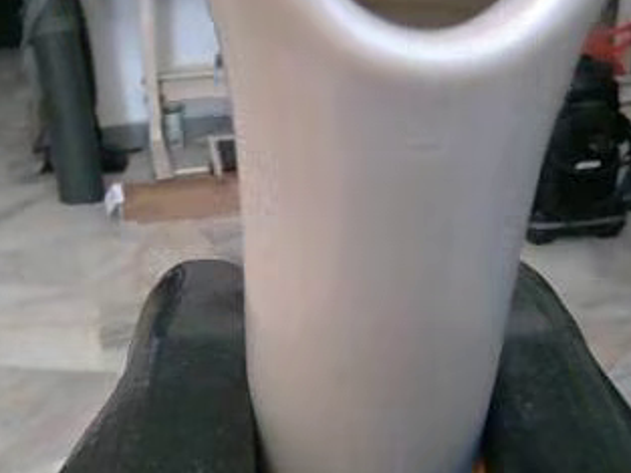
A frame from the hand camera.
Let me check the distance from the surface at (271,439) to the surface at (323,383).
I get 0.3 in.
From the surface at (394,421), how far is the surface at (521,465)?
My estimate is 0.5 in.
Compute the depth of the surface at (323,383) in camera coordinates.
That's 2.4 in.
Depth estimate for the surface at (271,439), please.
2.6 in.
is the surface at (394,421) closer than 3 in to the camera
Yes
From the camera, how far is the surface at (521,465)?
2.6 in or so.
